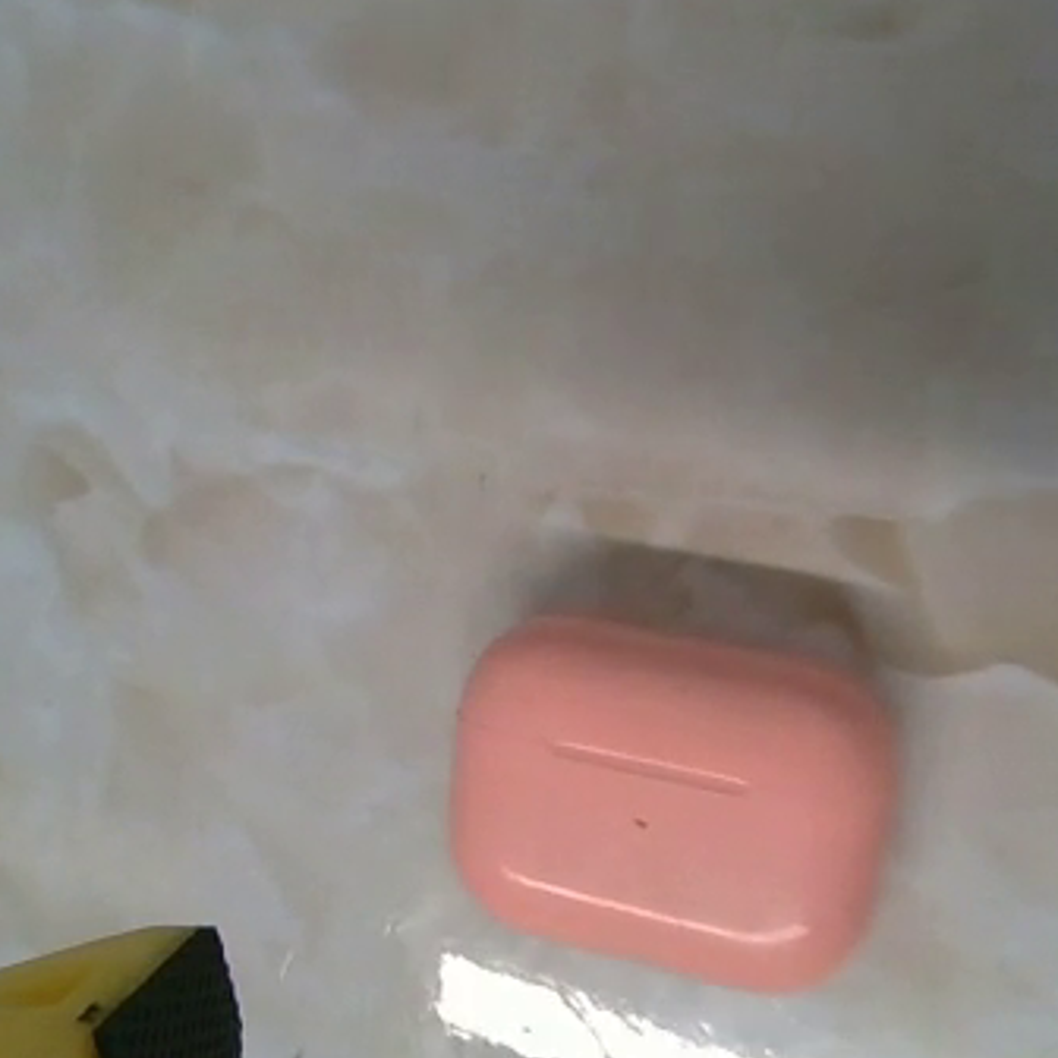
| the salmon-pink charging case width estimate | 6 centimetres |
